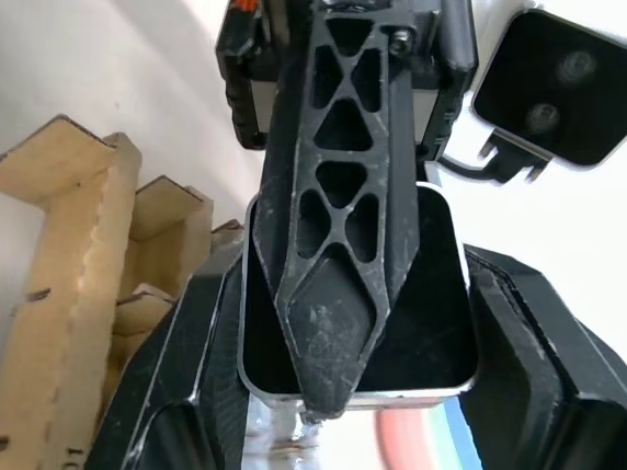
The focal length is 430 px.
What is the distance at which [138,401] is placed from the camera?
0.192ft

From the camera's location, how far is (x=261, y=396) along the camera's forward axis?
0.067 metres

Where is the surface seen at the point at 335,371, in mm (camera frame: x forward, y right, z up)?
(66, 3, -21)

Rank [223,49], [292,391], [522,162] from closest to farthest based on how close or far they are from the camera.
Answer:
[292,391], [223,49], [522,162]

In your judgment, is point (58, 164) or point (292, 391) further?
point (58, 164)

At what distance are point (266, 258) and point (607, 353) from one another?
2.01 inches

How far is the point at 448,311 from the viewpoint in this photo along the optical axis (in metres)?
0.074

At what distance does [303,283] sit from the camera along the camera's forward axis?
6.6cm

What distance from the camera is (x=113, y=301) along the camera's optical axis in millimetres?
131

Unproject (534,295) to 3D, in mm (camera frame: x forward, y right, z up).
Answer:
(69, 35, -10)

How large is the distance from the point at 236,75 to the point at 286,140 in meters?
0.034

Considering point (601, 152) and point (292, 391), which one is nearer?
point (292, 391)

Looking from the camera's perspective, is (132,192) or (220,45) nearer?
(220,45)

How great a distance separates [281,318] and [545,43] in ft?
0.317

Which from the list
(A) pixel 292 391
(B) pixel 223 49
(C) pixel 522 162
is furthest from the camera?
(C) pixel 522 162

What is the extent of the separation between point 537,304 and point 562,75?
7.5cm

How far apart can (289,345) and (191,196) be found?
0.371 feet

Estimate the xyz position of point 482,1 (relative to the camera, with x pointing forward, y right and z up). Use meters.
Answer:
(0.119, 0.047, 0.065)

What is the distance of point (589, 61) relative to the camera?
4.20 inches

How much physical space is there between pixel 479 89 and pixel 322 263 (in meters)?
0.086

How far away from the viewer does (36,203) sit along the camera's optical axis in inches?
6.15

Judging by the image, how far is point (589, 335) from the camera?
63mm

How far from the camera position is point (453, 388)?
0.227 ft
